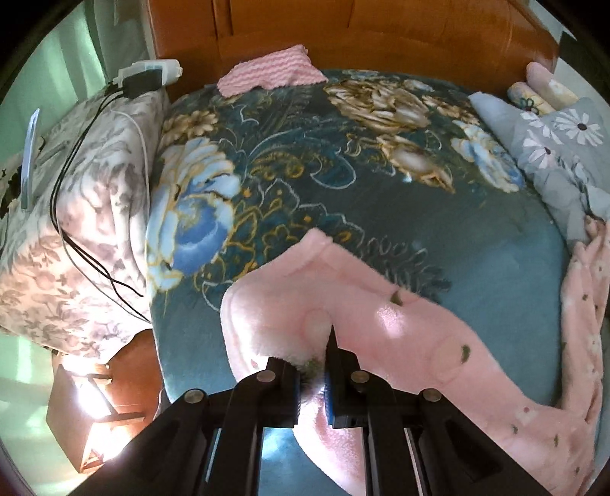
What distance is the spot at pixel <156, 296> from the camera at, in centimeters? Roughly is fine.
about 19 cm
distance from camera to the spot at pixel <349, 179>, in centimeters? Roughly is fine.
about 25 cm
Find which of the spot at pixel <487, 288> and the spot at pixel <190, 142> lies farther from the camera.
the spot at pixel <190, 142>
Between the spot at pixel <330, 210> and the spot at pixel <190, 142>, what's the distance, in centimeters? Roughly is fine.
about 23 cm
Q: distance between the spot at pixel <156, 296> and the spot at pixel <482, 253>, in centimeters? Roughly is fine.
about 35 cm
